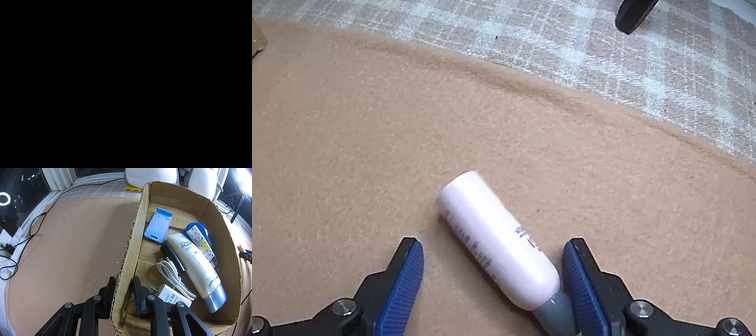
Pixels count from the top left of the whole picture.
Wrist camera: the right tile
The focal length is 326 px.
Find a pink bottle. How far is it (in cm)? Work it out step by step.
Location: (498, 243)
Edge pixels: (489, 278), (534, 240)
Span in the image = sqrt((534 - 489)**2 + (278 - 240)**2) = 59 px
Physical span ~ 2.0 cm
Distance = focal length * physical span / span in the image = 326 * 2.0 / 59 = 11.1 cm
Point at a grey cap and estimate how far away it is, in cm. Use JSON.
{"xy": [557, 317], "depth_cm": 10.1}
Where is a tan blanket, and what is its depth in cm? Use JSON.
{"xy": [333, 164], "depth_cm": 14.1}
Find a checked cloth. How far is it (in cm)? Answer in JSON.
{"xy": [543, 17], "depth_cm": 17.7}
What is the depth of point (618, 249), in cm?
12.4
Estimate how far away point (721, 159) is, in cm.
13.8
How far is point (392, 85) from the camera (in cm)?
15.7
